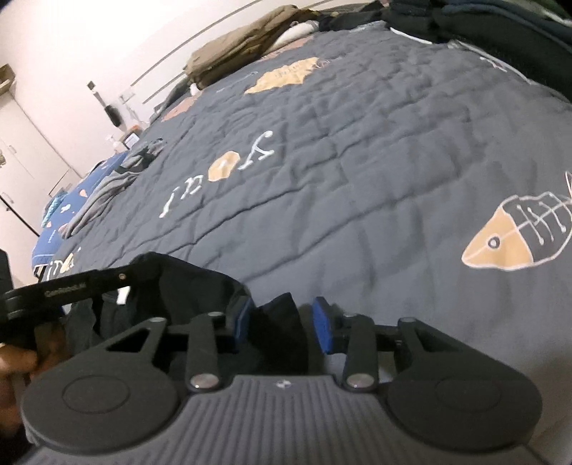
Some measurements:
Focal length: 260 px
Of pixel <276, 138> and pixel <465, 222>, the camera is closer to pixel <465, 222>.
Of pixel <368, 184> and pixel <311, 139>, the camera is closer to pixel <368, 184>.
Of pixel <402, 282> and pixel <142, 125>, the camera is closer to pixel <402, 282>.
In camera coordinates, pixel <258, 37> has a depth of 0.954 meters.
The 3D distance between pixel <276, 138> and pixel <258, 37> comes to 1.001 meters.
